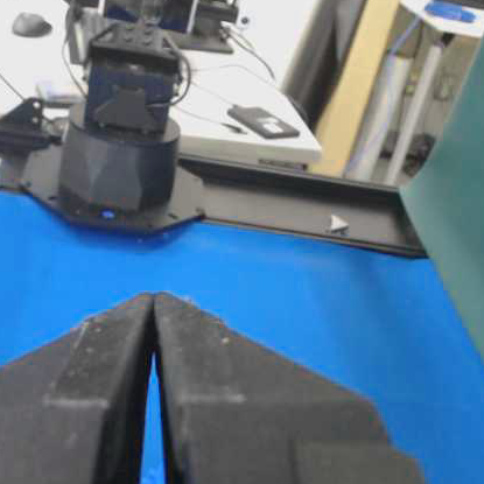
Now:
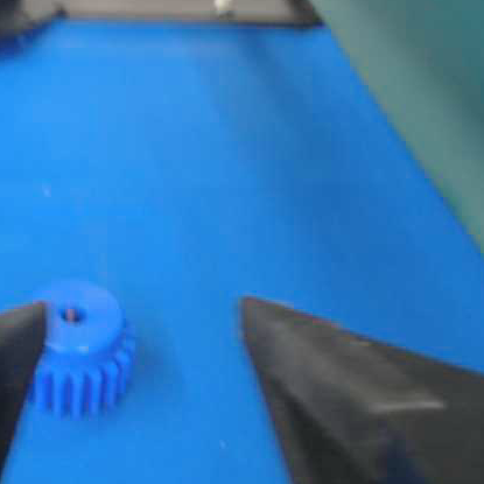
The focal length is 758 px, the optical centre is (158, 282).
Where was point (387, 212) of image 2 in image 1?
[468, 436]
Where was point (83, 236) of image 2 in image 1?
hidden
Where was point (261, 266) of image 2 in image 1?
hidden
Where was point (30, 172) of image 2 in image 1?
hidden
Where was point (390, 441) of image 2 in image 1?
on the gripper
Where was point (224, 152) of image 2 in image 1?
[327, 357]
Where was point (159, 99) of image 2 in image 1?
[275, 302]
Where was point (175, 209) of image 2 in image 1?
hidden
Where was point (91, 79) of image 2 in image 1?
[219, 276]
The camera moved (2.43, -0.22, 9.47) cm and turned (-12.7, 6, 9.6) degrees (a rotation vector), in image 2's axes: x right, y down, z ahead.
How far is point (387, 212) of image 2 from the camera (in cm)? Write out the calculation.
Same point in image 1: (468, 436)
Lens distortion: small
Corrected for the turn = (468, 436) rotated by (12.7, -6, -9.6) degrees = (382, 220)
Disparity in y = 220 − 212 = 8 px, too small to triangulate
Estimated depth ≈ 54.8 cm
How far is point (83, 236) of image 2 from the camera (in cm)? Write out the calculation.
Same point in image 1: hidden, so can't triangulate
Estimated depth ≈ 49.6 cm
